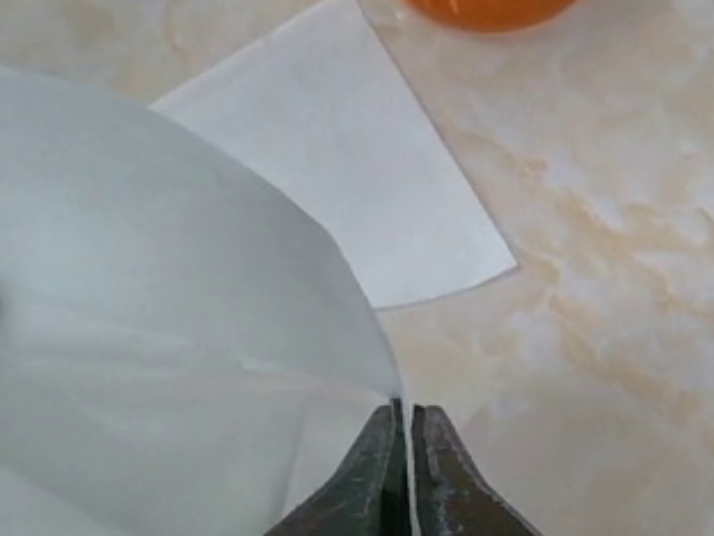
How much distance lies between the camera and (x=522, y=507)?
0.283 meters

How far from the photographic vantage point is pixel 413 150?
1.024ft

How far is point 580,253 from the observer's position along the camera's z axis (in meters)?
0.298

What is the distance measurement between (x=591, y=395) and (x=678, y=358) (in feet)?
0.103

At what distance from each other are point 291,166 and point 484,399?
0.104m

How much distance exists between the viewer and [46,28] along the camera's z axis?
340mm

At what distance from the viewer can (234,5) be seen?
0.332m

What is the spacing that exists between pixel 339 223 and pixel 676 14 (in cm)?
13.9

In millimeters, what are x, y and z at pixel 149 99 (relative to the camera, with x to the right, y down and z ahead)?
(-73, -59, 328)

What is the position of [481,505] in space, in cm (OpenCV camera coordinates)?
(1.4, 2.6, 9.8)

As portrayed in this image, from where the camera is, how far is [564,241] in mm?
299

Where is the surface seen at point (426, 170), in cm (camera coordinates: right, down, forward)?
(2.4, -3.3, 31.0)

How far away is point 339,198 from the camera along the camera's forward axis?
31.2cm

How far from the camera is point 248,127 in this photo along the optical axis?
12.67 inches

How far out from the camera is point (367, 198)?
0.311 meters
